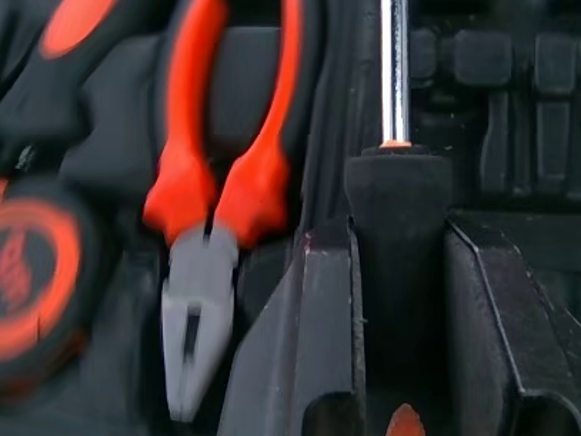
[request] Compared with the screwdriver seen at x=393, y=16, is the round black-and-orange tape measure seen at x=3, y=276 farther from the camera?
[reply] Yes
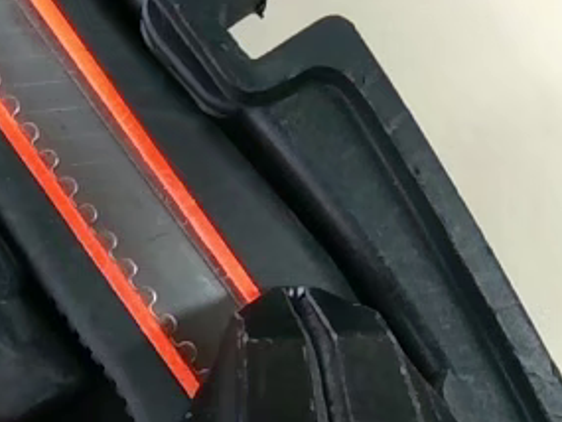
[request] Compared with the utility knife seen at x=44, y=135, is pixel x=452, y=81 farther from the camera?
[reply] Yes
